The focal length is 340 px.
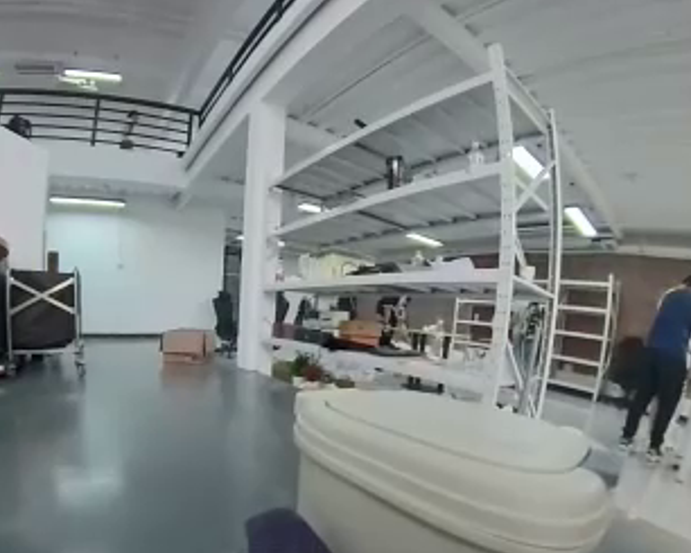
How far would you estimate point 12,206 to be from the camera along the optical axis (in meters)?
2.23

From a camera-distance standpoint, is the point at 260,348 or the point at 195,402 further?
the point at 260,348

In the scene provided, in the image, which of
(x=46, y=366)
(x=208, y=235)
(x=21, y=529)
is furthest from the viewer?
(x=208, y=235)

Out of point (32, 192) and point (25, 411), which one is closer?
point (25, 411)

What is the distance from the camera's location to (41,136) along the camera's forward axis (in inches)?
140.27

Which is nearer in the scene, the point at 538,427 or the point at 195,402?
the point at 538,427

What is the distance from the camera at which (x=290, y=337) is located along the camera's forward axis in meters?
2.48

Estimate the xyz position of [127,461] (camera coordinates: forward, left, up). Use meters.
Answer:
(0.822, 0.686, -0.567)

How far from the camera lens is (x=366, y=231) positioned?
2.61 metres

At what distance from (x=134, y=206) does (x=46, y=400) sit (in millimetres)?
4657

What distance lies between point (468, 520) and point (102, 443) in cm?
127.3

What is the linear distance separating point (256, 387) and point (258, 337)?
647 millimetres

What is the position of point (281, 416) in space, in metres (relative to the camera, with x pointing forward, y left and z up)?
(1.545, 0.297, -0.674)

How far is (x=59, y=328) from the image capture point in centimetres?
181.7

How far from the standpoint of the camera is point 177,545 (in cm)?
50.5

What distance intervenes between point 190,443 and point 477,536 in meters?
1.20

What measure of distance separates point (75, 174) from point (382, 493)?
523.5 centimetres

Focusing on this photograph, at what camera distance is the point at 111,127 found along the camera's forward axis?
14.174ft

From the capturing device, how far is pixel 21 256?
7.337 ft

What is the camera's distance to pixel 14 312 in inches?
63.87

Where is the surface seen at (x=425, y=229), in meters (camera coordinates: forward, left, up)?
(2.413, -0.532, 0.322)

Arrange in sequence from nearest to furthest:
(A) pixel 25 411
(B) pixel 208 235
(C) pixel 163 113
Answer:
(A) pixel 25 411 < (C) pixel 163 113 < (B) pixel 208 235

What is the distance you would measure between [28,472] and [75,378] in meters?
1.48
